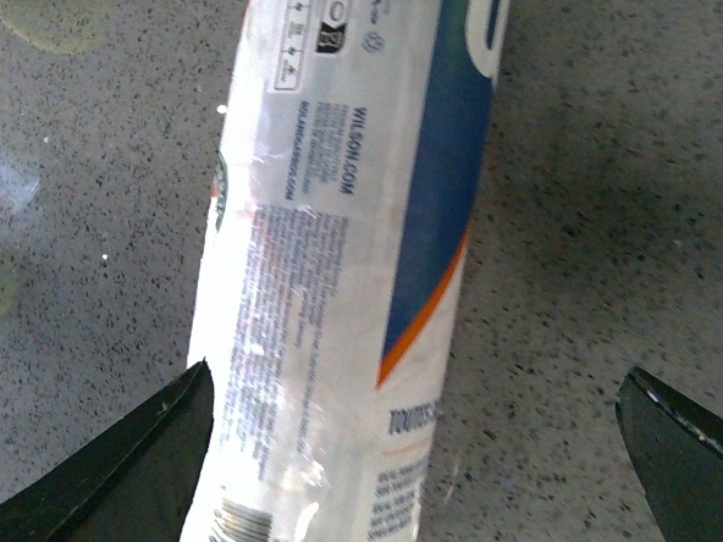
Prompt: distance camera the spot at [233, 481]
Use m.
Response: 0.123 m

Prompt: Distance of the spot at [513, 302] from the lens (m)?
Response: 0.161 m

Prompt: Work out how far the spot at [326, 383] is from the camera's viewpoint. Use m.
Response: 0.118 m

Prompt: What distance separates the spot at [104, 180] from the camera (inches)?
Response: 9.2 in

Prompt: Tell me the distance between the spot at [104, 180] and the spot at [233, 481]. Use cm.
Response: 17.3 cm

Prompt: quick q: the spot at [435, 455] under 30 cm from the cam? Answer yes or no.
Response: yes

